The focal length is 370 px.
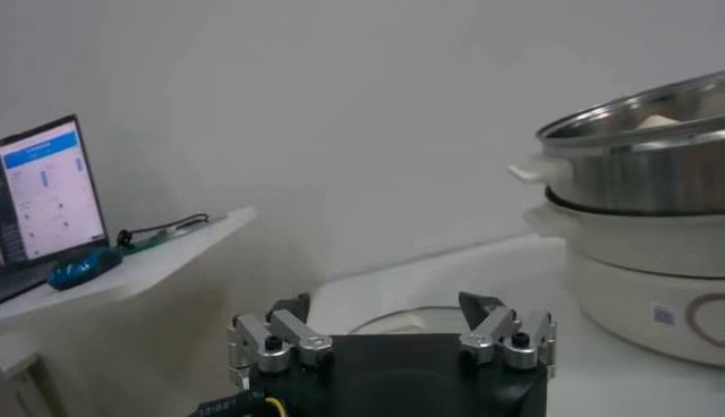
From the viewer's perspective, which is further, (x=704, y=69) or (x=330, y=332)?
(x=704, y=69)

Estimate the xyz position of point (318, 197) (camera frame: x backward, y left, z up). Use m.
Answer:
(-0.778, 0.098, 0.030)

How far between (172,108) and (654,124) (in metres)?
0.82

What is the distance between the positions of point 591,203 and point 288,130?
0.57 meters

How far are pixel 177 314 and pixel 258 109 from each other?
1.786 ft

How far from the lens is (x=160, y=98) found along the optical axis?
0.77 metres

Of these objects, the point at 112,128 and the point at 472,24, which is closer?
the point at 472,24

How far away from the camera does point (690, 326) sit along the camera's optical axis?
1.023ft

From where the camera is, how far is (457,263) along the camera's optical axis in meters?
0.70

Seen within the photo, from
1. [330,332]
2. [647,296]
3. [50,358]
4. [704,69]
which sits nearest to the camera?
[647,296]

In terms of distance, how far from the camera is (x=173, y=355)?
94.3 cm

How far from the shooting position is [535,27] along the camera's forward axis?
644 millimetres

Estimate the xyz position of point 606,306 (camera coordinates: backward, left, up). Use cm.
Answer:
(-37.9, -24.7, -9.7)

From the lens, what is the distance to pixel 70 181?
68.0cm

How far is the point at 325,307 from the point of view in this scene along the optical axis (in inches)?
26.59

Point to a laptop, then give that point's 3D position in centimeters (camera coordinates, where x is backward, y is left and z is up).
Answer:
[45, 193], at (-69.0, 60.0, 3.5)

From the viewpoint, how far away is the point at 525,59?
2.161 ft

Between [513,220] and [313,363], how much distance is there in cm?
65.9

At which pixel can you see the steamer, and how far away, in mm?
(646, 142), 286 mm
